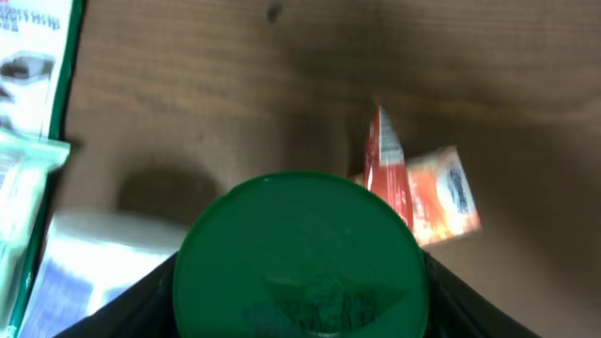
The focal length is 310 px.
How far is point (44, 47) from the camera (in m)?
0.212
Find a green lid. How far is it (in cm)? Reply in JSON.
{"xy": [299, 267], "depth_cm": 7.3}
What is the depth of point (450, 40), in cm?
24.3
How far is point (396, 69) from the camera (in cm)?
23.7
